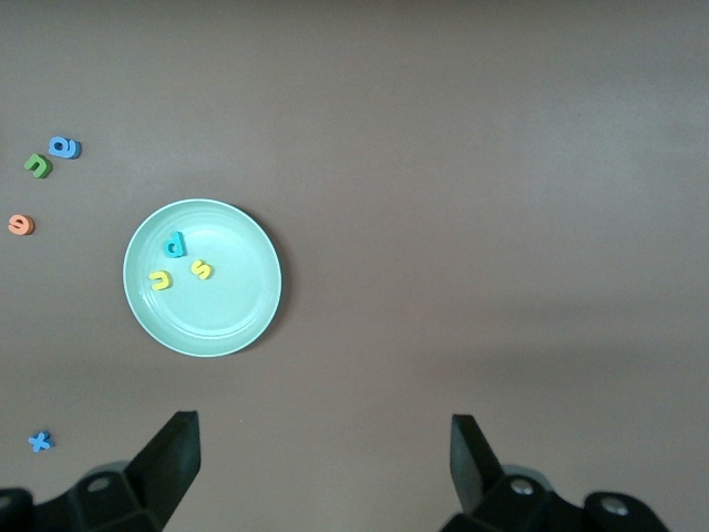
**will need to grip the blue plate near (x=213, y=316), how wide is it
Tell me briefly.**
The real width of the blue plate near (x=213, y=316) is roughly 19.8 centimeters.

